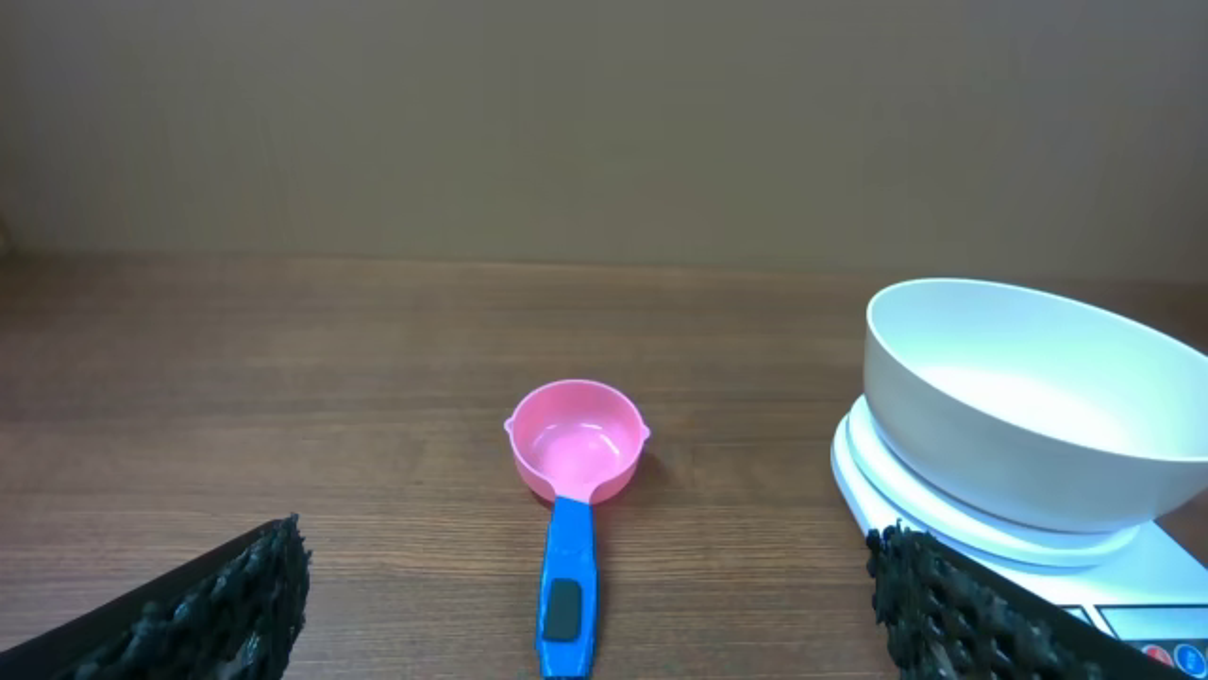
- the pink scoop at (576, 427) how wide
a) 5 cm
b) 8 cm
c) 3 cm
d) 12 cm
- b)
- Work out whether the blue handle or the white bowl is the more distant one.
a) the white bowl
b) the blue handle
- a)
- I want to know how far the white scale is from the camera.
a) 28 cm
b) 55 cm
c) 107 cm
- a)
